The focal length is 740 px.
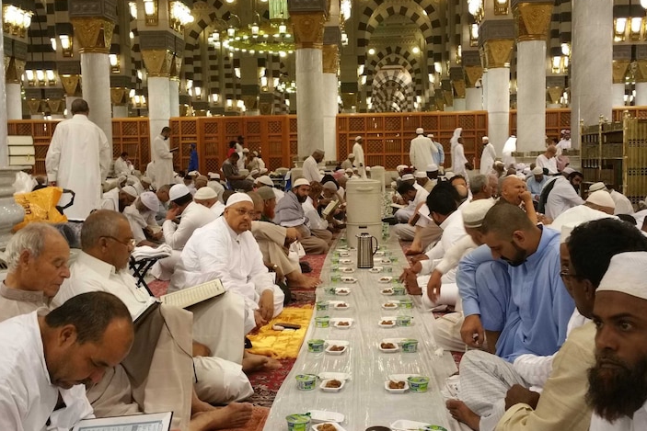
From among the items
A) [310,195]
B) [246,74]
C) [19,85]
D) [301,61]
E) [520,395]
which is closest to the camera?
[520,395]

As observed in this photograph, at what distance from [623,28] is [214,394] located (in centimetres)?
1720

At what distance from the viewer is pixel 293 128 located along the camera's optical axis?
17214 millimetres

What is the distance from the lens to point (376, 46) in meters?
34.0

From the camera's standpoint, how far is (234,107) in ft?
88.8

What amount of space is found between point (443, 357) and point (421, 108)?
99.7 ft

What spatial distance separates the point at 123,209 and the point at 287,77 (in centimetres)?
2086

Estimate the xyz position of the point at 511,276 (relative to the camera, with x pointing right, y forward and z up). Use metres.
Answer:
(0.87, 3.40, -0.28)

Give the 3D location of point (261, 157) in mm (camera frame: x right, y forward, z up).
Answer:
(-1418, 17051, 1336)

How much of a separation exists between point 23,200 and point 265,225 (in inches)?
77.6

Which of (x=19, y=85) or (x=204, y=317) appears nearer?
(x=204, y=317)

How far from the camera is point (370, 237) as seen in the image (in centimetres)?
680

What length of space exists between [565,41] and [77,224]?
18657mm

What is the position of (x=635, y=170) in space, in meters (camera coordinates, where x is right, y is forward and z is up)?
(3.67, 8.62, 0.53)

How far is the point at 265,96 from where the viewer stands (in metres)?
24.9

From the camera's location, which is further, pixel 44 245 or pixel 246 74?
pixel 246 74

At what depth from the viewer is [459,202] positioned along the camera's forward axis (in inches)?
273

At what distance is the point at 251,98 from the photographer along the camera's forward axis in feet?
81.2

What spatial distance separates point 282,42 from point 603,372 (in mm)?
17013

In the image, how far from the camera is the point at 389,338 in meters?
4.33

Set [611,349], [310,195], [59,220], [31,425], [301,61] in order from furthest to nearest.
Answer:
[301,61] > [310,195] > [59,220] > [31,425] > [611,349]

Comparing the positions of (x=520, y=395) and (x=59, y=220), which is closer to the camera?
(x=520, y=395)

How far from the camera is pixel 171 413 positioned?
2607 mm
